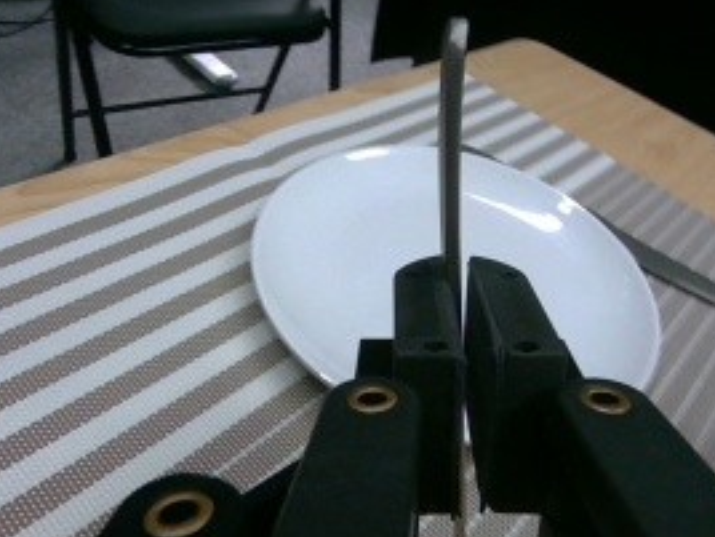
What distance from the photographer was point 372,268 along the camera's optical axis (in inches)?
11.38

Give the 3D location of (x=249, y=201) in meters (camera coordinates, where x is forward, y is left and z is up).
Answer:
(0.319, 0.058, 0.036)

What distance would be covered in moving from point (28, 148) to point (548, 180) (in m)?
1.179

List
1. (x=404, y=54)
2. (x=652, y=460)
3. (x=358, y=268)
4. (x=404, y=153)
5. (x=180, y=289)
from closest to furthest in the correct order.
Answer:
1. (x=652, y=460)
2. (x=180, y=289)
3. (x=358, y=268)
4. (x=404, y=153)
5. (x=404, y=54)

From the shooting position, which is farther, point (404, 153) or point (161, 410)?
point (404, 153)

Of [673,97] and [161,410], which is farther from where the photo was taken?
[673,97]

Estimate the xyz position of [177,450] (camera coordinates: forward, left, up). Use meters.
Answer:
(0.212, 0.065, -0.066)

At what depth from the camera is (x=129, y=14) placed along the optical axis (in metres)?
0.809

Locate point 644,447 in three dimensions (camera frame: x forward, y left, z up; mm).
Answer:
(60, -31, -19)

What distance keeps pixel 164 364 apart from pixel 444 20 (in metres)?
1.290

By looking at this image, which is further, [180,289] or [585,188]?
[585,188]

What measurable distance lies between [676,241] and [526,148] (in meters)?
0.121

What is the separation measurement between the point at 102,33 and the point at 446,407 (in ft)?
2.885

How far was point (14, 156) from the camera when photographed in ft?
3.963

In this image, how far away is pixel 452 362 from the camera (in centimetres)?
7.5

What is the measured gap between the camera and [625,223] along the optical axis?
0.364 m

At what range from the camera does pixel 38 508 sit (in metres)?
0.191

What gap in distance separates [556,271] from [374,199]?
4.21 inches

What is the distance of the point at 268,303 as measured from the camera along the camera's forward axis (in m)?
0.243

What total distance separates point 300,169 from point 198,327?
0.107 m

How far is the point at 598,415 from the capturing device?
2.59 inches

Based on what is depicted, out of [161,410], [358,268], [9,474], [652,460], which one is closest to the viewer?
[652,460]

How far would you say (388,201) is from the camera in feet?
1.071
